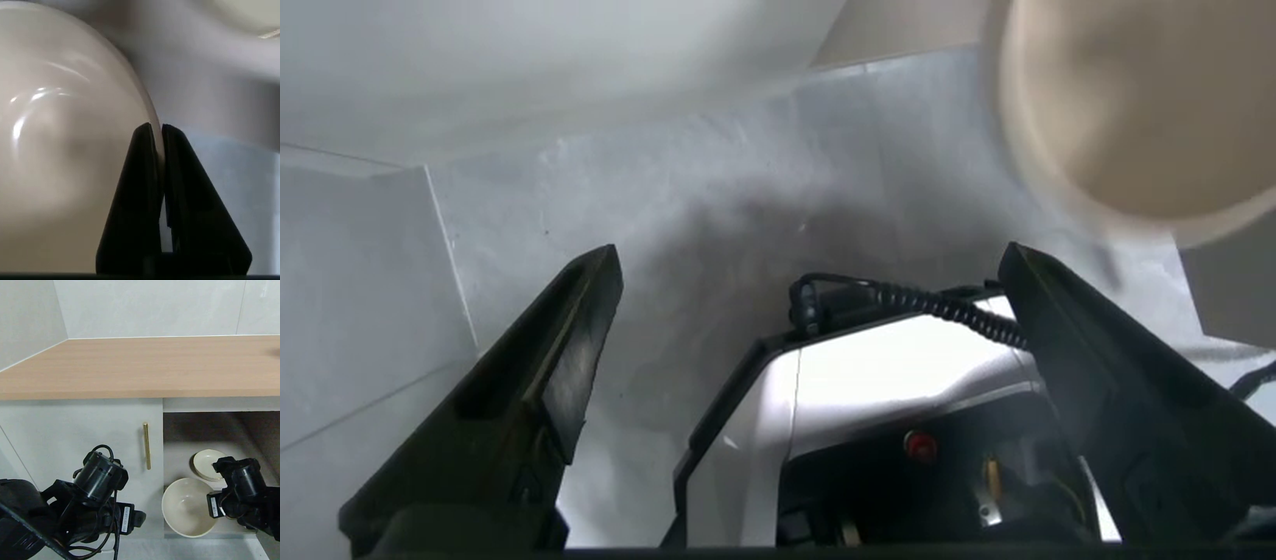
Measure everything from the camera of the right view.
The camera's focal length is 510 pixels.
I need the actual distance from point (x=380, y=265) to point (x=677, y=123), not the on-screen one.

Approximately 34 centimetres.

Estimate the camera's range to point (x=671, y=397).

Approximately 66 centimetres.

How much farther from the camera is point (x=1273, y=282) than point (x=751, y=435)?

Approximately 7 centimetres.

What distance separates point (x=706, y=517) from the camera?

Approximately 45 centimetres.

Can you tell me which is farther away, point (x=380, y=265) or point (x=677, y=123)?

Point (x=677, y=123).

